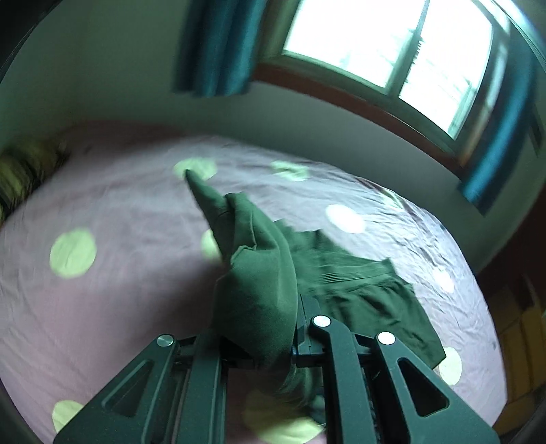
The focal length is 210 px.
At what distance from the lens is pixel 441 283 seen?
0.455m

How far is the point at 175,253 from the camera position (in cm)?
31.0

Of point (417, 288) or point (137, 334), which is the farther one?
point (417, 288)

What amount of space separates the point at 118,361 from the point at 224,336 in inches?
9.01

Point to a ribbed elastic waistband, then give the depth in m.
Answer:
(354,273), 0.355 m

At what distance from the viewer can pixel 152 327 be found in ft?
0.712

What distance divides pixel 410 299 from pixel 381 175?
0.675 m

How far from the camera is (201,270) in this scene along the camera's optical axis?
1.005 feet

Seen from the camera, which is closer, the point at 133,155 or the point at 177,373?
the point at 177,373

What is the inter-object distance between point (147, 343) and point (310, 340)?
234 millimetres

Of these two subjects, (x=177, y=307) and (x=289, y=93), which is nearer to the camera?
(x=177, y=307)

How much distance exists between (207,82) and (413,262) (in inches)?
29.13

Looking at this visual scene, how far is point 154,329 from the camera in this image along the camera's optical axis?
0.216 m

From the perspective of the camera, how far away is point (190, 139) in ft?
1.846

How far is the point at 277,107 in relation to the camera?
662 mm

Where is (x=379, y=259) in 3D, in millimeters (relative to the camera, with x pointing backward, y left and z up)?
(-444, -246, -70)

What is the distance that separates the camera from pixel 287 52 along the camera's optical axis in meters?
0.584

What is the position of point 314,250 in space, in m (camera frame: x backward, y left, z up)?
(-0.395, -0.075, -0.040)
